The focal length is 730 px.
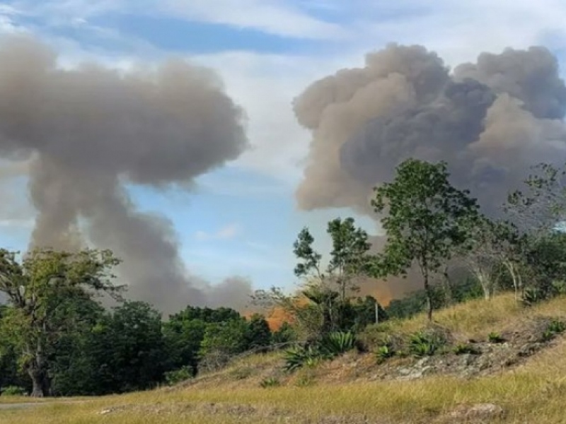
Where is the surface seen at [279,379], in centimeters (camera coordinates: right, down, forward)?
(-10, 557, 2422)

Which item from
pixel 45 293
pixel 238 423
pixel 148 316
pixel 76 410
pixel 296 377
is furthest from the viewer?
pixel 148 316

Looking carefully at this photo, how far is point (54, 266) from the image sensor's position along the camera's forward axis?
4001 cm

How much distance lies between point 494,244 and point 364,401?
2439cm

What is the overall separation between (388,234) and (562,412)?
22.7 m

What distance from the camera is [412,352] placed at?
2192cm

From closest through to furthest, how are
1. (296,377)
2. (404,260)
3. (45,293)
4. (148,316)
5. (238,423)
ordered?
(238,423) → (296,377) → (404,260) → (45,293) → (148,316)

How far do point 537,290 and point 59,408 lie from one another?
21507mm

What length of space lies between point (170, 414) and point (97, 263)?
29152mm

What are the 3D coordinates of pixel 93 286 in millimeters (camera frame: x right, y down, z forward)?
(-10769, 4249, 41633)

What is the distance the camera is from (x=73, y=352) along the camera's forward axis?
178ft

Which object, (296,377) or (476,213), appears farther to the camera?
(476,213)

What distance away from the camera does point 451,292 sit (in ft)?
131

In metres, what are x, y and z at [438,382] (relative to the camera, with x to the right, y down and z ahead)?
(3.06, 3.37, 14.29)

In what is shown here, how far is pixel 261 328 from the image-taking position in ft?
203

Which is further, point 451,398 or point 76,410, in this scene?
point 76,410

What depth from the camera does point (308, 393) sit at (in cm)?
1569

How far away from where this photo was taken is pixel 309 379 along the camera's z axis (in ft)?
74.4

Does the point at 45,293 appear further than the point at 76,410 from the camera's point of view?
Yes

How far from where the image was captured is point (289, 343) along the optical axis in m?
29.7

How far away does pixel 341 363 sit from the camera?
77.3 ft

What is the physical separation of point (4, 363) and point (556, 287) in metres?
46.1

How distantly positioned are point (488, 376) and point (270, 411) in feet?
21.6
